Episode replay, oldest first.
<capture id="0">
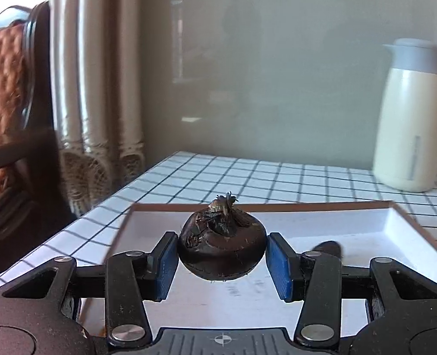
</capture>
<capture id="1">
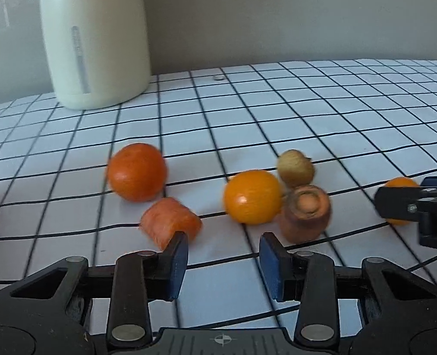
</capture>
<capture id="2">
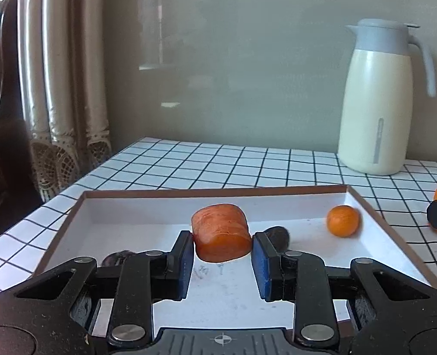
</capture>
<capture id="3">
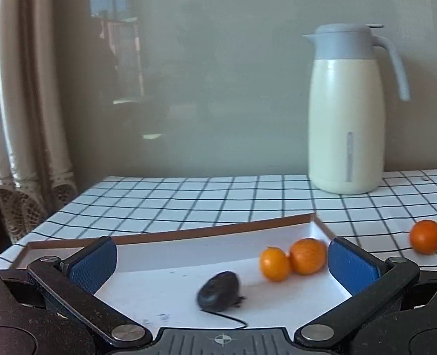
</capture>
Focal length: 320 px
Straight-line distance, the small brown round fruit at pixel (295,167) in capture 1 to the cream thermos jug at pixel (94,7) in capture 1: 276mm.
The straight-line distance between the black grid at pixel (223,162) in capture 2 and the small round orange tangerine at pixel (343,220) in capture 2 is 292mm.
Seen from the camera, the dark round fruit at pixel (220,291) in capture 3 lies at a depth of 277mm.
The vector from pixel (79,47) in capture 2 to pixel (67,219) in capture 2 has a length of 480mm.
